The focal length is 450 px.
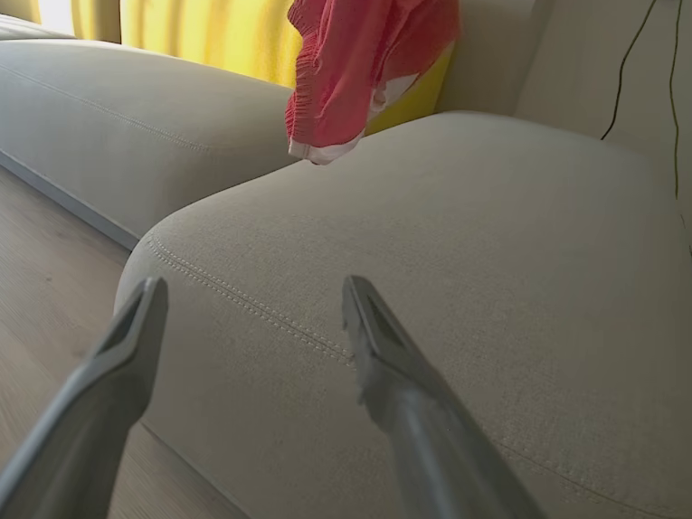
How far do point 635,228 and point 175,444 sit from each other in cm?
65.7

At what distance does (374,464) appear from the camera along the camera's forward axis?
0.366m

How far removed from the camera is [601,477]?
334mm

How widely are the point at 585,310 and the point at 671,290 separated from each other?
0.154 metres

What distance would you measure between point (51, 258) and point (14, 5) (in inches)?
69.28

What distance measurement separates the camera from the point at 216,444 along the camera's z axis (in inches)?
17.95

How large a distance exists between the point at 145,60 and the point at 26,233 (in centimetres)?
55.8

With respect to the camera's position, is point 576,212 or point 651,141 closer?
point 576,212

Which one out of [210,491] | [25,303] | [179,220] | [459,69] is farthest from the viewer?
[459,69]

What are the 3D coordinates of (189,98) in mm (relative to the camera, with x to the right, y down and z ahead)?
(-320, -333, 854)

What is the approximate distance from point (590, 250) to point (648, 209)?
27.1 cm

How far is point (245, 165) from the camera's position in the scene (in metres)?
0.785

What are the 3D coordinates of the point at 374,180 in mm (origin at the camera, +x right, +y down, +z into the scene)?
(37, -110, 622)

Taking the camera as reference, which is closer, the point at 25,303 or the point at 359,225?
the point at 359,225

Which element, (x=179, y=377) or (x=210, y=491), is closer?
(x=179, y=377)

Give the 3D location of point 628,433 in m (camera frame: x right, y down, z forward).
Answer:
(0.199, 0.124, 0.354)

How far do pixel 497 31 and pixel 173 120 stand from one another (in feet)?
3.171

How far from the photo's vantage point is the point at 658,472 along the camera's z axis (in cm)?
34.1

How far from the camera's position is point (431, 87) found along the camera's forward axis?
1274 mm

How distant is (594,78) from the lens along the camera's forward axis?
137.5cm

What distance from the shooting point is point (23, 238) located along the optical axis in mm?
962

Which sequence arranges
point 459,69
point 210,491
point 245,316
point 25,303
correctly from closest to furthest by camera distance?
point 245,316 → point 210,491 → point 25,303 → point 459,69

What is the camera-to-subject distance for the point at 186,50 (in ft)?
4.437
